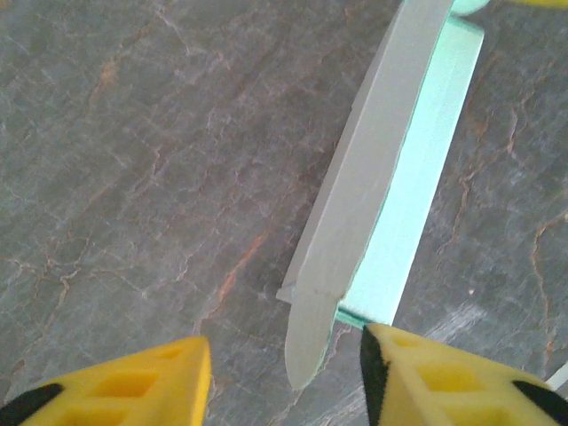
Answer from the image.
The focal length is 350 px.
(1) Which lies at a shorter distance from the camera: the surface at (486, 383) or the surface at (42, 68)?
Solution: The surface at (486, 383)
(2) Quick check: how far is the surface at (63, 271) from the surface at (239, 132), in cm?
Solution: 15.3 centimetres
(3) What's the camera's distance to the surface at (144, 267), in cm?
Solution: 23.6 centimetres
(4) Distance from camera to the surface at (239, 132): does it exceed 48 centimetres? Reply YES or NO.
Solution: NO
